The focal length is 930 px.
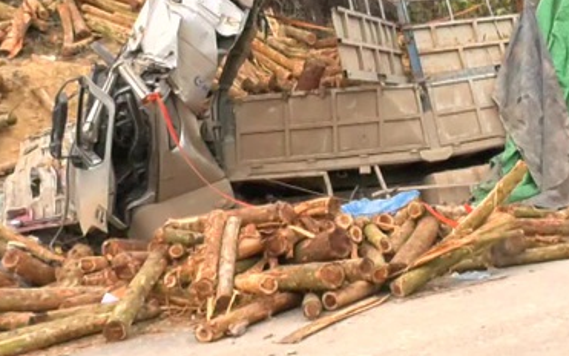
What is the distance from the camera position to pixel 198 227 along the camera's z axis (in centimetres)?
711

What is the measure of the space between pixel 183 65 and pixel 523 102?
402cm

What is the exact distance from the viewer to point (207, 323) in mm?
6267

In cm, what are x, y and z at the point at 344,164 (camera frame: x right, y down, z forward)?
(66, -14, 1023)

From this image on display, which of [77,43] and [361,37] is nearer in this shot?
[361,37]

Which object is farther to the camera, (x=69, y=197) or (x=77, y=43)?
(x=77, y=43)

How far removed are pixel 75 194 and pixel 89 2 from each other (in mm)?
5902

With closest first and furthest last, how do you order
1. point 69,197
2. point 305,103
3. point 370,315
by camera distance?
point 370,315, point 69,197, point 305,103

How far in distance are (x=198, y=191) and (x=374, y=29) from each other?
10.6 feet

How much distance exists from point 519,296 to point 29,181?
5141 mm

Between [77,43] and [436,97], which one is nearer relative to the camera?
[436,97]

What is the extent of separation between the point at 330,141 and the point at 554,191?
2533mm

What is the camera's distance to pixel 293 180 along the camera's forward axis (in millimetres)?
10280

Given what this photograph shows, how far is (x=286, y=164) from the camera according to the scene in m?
10.2

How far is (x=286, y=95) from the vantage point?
33.7ft

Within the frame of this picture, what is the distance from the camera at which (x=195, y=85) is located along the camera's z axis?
8982mm

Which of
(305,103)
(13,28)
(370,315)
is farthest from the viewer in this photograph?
(13,28)

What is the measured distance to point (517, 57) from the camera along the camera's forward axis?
35.5 ft

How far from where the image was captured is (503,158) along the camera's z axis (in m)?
10.4

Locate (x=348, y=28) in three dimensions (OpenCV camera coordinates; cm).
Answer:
(71, -166, 1026)

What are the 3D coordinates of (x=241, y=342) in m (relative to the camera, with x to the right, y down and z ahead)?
(-0.27, 1.05, 6.08)

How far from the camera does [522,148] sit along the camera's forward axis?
33.8ft

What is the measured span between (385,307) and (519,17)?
230 inches
